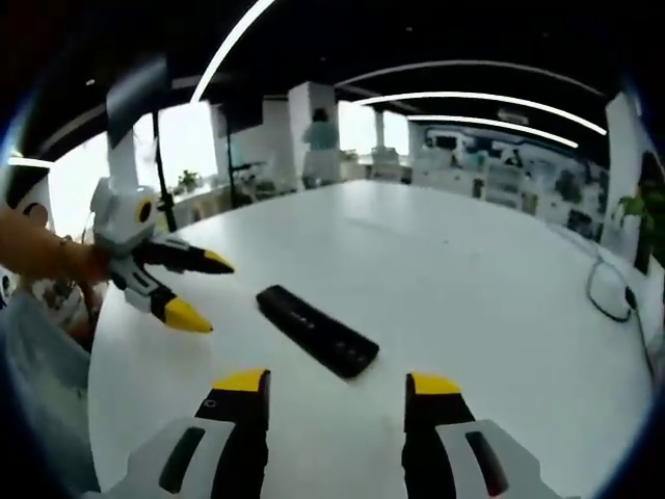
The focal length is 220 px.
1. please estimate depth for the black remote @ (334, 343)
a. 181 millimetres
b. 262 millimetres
a.
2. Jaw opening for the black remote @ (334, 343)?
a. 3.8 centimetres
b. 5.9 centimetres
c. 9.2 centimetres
a.
